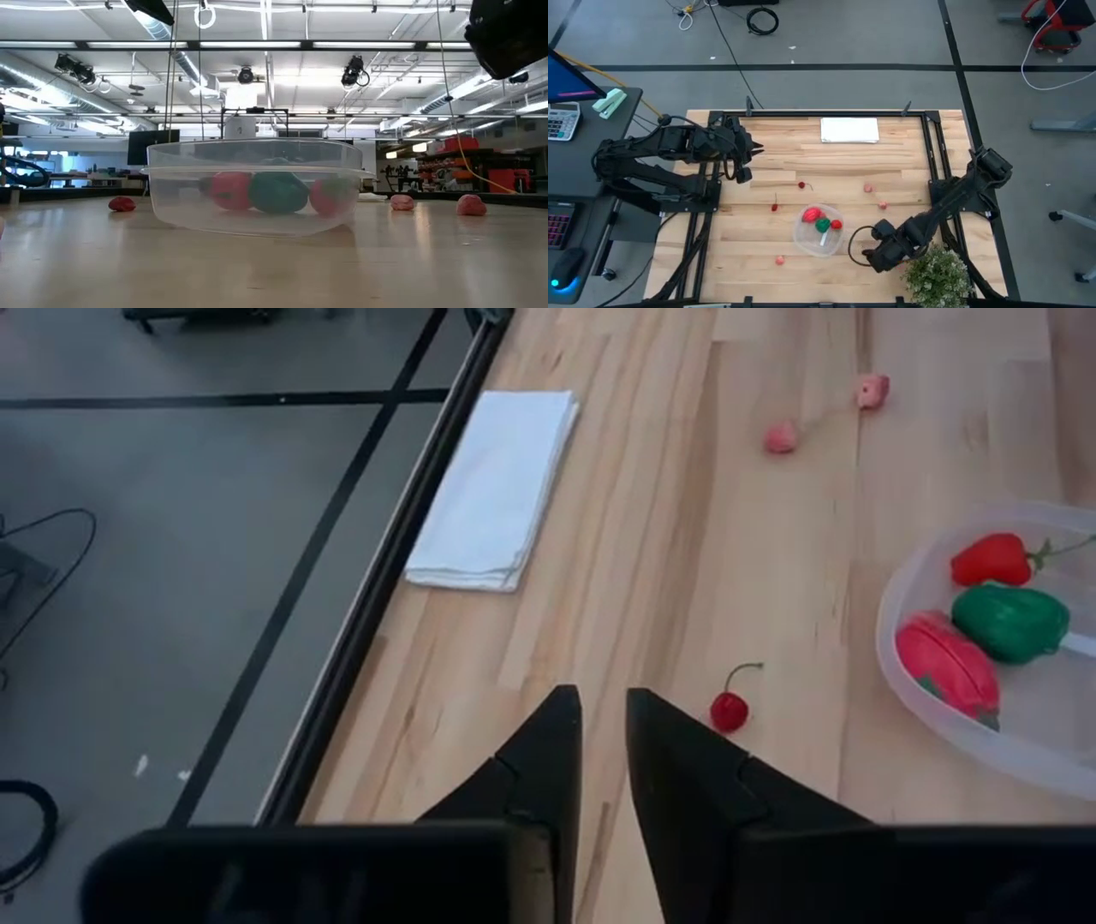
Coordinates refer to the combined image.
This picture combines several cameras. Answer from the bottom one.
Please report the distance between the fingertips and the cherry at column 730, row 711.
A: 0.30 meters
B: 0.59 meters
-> A
